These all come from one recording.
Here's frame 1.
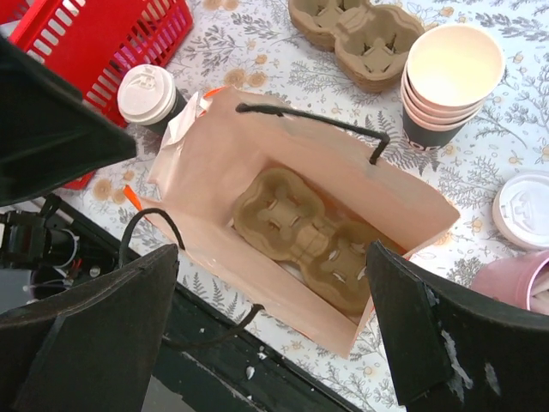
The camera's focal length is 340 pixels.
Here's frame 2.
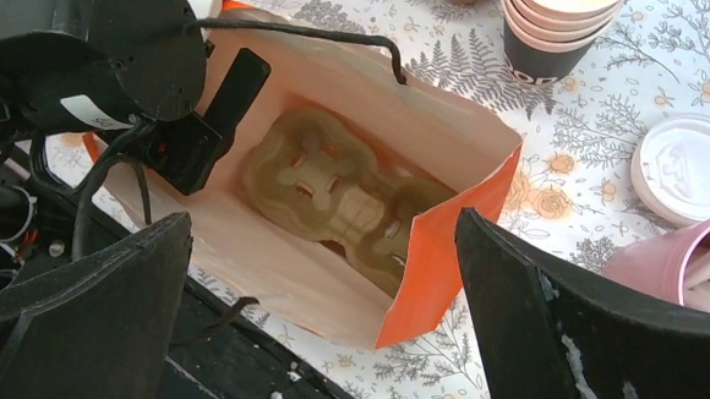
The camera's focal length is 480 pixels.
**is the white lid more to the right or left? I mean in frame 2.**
Right.

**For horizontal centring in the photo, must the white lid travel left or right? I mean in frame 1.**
Left.

